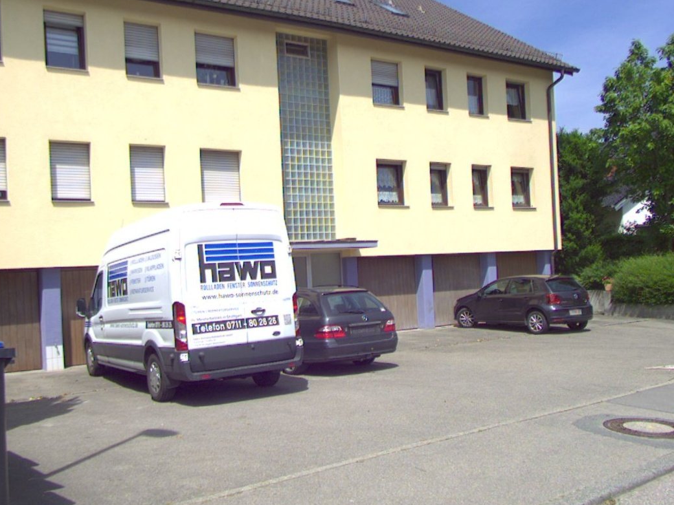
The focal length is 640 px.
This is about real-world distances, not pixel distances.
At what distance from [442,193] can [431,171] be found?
0.85m

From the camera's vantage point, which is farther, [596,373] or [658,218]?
[658,218]

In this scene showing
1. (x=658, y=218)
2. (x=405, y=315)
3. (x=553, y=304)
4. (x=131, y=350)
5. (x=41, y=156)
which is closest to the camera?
(x=131, y=350)

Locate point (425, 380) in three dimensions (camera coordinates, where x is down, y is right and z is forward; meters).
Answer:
(1.85, 1.30, 9.83)

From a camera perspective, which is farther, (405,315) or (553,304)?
(405,315)

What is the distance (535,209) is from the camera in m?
22.0

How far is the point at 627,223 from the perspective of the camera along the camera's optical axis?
27620 mm

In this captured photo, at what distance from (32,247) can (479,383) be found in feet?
30.0

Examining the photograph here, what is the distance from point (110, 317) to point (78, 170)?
4330 mm

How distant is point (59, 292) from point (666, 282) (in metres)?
16.9

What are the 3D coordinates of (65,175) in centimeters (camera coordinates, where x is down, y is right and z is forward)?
(-162, -587, 1338)

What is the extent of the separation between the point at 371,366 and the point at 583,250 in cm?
1452

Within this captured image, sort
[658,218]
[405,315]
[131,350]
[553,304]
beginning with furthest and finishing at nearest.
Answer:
[658,218], [405,315], [553,304], [131,350]

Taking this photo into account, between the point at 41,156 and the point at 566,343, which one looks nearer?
the point at 41,156

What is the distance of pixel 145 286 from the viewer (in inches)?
364

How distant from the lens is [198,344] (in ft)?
27.5

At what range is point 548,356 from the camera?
484 inches

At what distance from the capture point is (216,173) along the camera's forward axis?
1555 cm

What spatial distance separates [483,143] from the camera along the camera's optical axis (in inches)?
819

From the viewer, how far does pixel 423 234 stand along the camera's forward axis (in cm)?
1913

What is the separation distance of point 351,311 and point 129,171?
651 centimetres

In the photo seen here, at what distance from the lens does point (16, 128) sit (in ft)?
41.5

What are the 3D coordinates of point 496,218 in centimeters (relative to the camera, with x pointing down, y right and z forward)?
(-101, 488, 2098)
